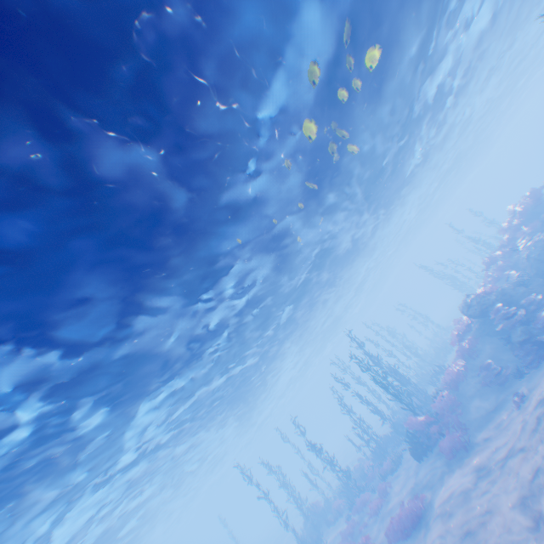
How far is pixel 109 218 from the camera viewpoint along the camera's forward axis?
6891mm

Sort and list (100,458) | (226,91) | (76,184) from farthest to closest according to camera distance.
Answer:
1. (100,458)
2. (226,91)
3. (76,184)

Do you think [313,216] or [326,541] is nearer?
[313,216]

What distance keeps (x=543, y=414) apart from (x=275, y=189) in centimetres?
1228

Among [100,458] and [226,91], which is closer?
[226,91]

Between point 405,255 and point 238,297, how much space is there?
59792mm

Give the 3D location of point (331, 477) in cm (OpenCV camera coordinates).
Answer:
(755, 2587, 3428)

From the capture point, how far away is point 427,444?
15383mm

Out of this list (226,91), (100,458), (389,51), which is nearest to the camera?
(226,91)

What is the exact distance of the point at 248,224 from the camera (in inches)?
448

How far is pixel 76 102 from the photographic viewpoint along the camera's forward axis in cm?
510

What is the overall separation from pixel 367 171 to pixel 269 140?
10.1 meters

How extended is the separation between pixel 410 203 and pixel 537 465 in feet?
97.1

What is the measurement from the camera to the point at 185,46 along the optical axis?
5848 millimetres

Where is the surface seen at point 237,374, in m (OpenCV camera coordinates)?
(-2.92, 8.70, 23.09)

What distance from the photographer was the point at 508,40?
72.6 ft

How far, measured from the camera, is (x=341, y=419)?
7619 centimetres

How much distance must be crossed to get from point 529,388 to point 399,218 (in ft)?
80.0

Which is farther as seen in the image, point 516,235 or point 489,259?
point 489,259

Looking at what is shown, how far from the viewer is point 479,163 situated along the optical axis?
201ft

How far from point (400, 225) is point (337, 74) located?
30.7 m

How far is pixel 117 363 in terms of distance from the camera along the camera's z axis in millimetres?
10602

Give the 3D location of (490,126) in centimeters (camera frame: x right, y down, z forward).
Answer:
(3266, -2184, 4075)
